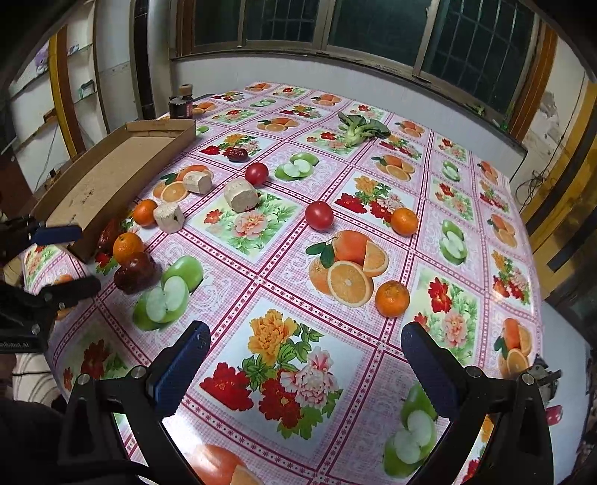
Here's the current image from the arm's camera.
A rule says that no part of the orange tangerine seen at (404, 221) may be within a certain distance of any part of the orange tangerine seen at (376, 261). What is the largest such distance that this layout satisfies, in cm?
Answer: 3.1
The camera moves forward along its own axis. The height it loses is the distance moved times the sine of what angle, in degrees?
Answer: 52
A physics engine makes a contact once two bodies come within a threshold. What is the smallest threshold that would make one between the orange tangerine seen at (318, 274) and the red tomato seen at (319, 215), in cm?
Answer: 3.2
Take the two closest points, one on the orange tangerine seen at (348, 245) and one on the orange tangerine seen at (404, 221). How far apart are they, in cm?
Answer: 3.4
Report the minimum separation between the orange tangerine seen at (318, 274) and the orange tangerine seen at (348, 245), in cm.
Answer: 1.6
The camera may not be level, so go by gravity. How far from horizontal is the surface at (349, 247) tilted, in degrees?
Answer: 1
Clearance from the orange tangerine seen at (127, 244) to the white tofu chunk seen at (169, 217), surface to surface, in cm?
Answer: 2.8
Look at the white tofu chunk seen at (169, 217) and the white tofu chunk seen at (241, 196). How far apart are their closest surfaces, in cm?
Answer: 5.1
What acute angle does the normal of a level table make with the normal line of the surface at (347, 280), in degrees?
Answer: 1
